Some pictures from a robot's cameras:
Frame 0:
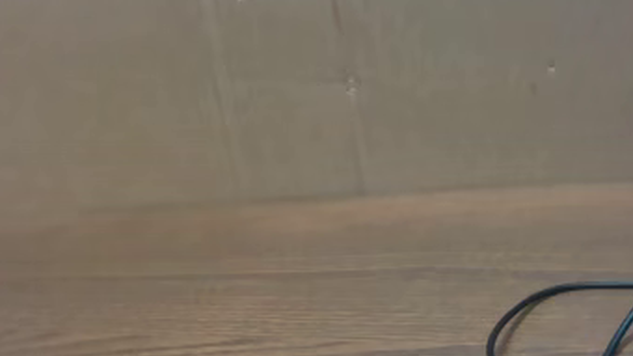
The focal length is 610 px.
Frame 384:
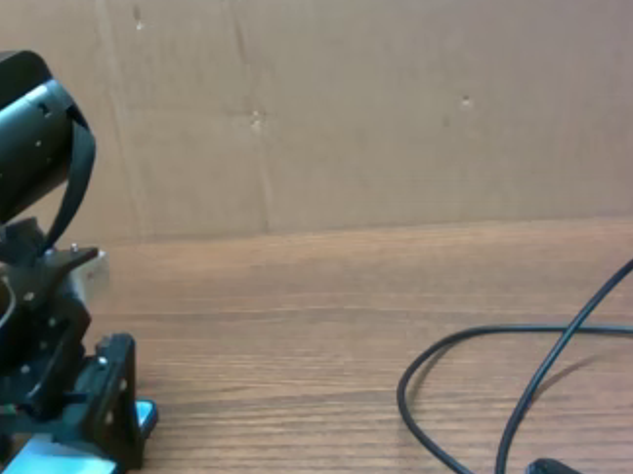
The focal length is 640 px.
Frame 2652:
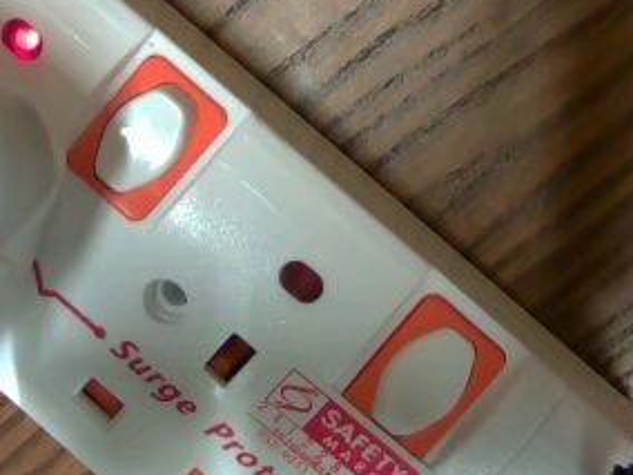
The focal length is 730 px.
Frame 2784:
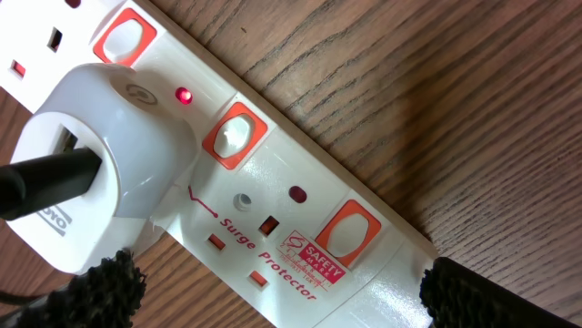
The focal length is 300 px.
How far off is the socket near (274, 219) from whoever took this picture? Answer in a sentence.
I'd estimate 109 mm.

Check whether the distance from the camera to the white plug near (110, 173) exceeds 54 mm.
Yes

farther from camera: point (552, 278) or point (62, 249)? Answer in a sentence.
I'd go with point (552, 278).

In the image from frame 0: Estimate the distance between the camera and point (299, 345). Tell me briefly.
About 418 mm.

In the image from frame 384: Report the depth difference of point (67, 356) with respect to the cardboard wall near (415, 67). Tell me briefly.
Approximately -266 mm.

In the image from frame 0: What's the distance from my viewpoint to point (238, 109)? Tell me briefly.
659 mm, roughly.

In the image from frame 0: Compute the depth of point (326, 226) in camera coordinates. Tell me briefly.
Depth: 589 mm.

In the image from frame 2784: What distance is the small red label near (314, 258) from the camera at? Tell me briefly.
Close to 109 mm.

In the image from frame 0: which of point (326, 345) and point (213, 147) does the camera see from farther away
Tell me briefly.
point (213, 147)

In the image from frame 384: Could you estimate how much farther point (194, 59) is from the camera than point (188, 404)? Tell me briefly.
Close to 191 mm.

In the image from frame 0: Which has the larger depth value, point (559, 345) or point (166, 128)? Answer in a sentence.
Point (166, 128) is the farther one.

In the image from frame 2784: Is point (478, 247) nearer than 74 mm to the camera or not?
No

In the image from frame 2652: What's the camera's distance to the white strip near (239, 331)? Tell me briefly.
109 mm from the camera.

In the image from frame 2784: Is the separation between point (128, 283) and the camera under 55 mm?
No

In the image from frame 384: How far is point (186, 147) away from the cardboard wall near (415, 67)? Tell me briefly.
Approximately 229 mm.

